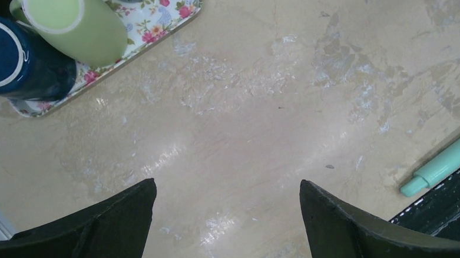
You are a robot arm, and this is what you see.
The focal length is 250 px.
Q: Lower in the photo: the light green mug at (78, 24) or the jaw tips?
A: The jaw tips
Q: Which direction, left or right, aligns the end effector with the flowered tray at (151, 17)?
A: Left
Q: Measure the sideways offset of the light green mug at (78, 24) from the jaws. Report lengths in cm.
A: Left 15.6 cm
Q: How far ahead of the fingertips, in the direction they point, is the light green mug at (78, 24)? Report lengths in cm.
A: 17.8 cm
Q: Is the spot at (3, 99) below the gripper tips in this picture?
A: No
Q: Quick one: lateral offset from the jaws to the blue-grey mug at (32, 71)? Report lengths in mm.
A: Left 220 mm
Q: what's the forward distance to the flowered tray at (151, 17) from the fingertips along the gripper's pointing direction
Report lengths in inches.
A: 11.4 in
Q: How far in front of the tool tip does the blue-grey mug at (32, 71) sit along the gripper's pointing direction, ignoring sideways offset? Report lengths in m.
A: 0.161 m
